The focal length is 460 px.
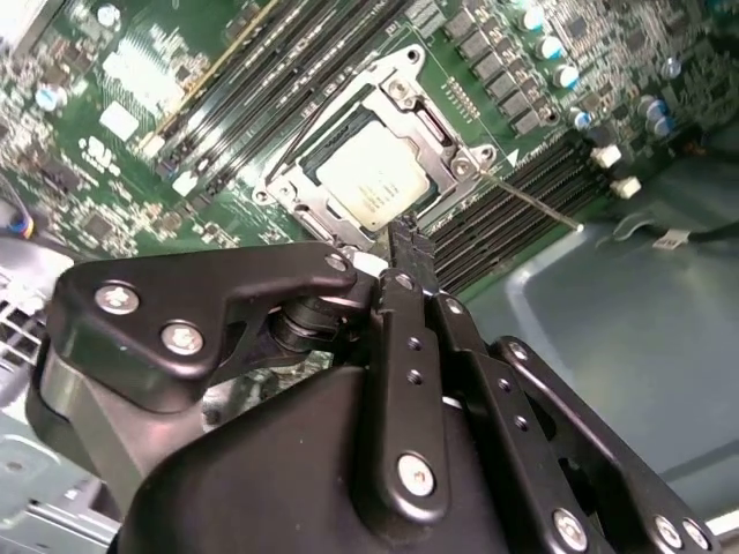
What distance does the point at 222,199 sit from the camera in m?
0.224

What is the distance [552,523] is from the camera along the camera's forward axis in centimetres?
6.6

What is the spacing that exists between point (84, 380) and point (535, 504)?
71mm

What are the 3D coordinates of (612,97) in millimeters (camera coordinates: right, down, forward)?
(110, -79, 203)

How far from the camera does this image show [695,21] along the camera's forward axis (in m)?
0.187

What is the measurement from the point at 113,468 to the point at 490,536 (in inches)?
2.25

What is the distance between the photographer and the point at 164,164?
0.641 ft

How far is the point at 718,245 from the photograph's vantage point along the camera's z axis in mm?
178

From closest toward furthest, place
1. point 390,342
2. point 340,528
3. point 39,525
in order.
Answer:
point 340,528
point 390,342
point 39,525

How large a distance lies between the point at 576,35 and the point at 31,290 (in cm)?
31.3

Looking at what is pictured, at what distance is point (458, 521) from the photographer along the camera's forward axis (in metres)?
0.069

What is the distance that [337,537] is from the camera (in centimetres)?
5.9

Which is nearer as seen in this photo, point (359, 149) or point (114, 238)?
point (359, 149)

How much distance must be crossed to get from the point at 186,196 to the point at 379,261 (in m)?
0.127

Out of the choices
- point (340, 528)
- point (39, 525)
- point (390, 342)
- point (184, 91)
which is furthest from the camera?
point (39, 525)

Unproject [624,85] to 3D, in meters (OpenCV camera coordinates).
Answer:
(0.114, -0.083, 0.200)

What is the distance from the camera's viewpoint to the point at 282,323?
111 millimetres

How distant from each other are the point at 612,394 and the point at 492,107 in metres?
0.129

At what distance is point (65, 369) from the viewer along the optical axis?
7.0 centimetres

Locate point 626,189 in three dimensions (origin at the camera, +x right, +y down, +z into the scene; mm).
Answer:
(118, -38, 206)

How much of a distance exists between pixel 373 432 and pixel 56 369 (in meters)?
0.051

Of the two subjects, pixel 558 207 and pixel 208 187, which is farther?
pixel 558 207

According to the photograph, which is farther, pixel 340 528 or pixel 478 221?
pixel 478 221
